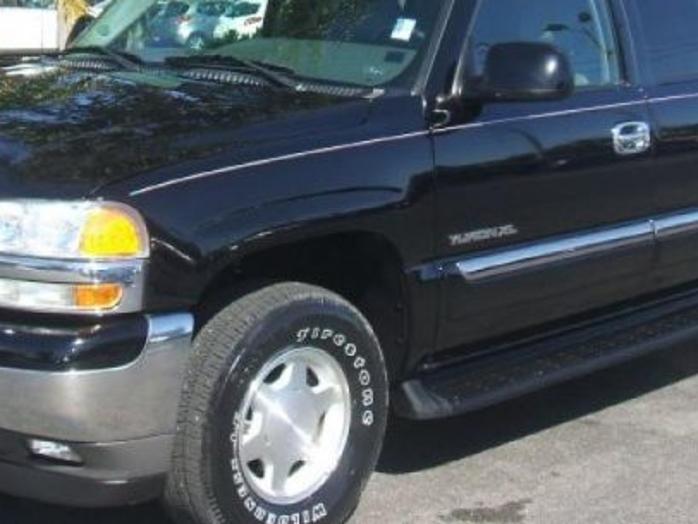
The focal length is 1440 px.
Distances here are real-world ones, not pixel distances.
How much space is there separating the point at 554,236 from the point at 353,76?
99cm

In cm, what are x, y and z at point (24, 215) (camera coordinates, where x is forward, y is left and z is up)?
(396, 90, 13)

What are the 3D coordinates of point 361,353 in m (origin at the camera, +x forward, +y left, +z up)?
(4.64, -0.04, -0.29)

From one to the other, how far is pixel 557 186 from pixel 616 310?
0.82 m

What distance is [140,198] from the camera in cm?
401

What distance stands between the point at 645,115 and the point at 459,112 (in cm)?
115

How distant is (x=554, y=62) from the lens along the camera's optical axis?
16.1 feet

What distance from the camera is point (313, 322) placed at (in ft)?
14.6

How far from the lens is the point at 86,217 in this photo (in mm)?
3932

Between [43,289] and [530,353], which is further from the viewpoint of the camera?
[530,353]

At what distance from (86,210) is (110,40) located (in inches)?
81.1

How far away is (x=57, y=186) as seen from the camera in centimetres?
397

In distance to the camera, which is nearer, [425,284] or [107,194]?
[107,194]

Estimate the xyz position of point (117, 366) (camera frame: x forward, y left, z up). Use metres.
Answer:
(3.94, 0.64, -0.29)

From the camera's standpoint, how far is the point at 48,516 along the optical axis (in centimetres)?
484

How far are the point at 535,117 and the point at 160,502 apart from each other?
78.5 inches

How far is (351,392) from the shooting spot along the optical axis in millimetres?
4645

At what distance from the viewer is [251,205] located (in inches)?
167

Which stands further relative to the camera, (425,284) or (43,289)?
(425,284)

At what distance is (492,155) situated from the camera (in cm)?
509

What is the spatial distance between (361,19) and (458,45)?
40 cm
